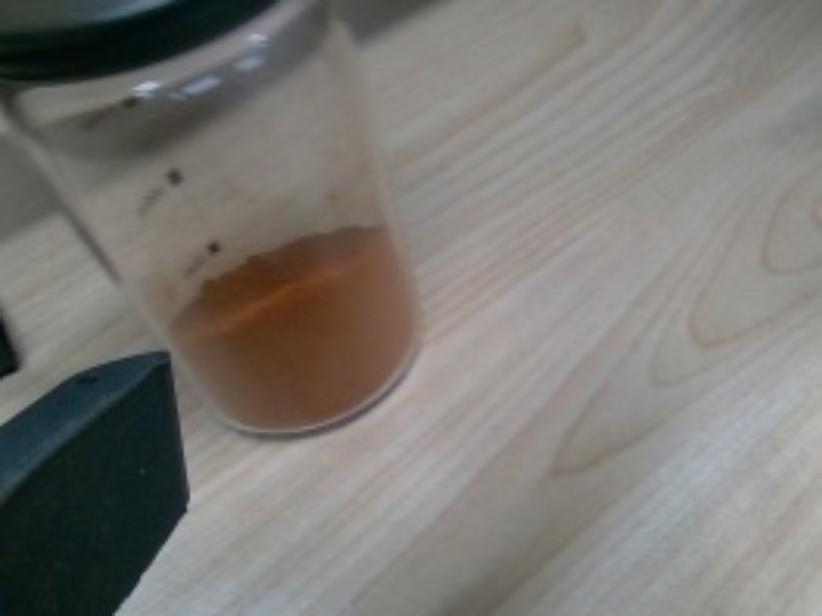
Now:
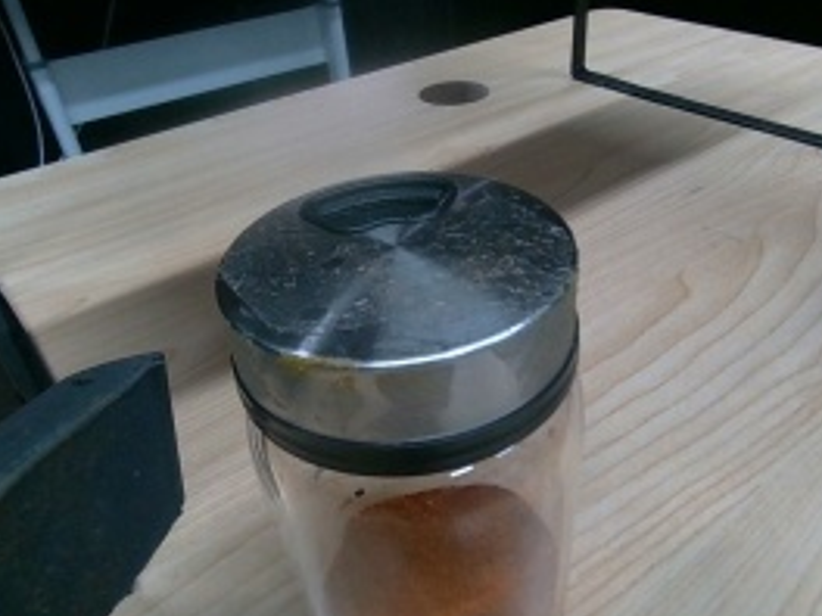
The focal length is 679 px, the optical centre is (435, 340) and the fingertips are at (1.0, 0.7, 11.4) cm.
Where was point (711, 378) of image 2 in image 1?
[598, 109]
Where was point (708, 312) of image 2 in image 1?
[602, 53]
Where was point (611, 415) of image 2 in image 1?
[493, 156]
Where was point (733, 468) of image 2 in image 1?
[610, 184]
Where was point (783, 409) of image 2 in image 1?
[668, 126]
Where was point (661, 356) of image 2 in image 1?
[550, 98]
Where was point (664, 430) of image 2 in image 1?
[545, 162]
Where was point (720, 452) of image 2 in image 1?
[600, 172]
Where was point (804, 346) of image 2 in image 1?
[699, 68]
